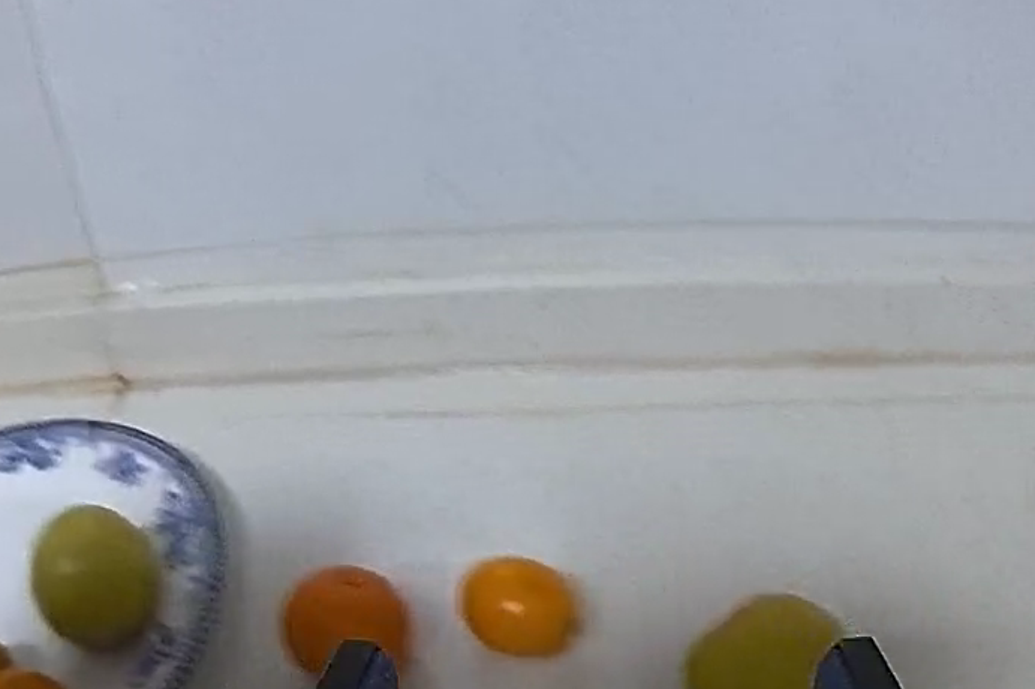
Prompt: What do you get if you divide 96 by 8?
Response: Dividing 96 by 8 gives 12.

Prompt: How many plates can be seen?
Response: One

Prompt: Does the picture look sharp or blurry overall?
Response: Blurry

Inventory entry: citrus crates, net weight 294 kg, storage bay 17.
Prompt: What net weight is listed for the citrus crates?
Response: The citrus crates are listed at a net weight of 294 kg.

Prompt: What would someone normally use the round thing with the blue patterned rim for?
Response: Serving or holding food

Prompt: How much jaw opening does the mandarin @ x=518, y=605 require in meters? Round it.
Response: 0.04 meters

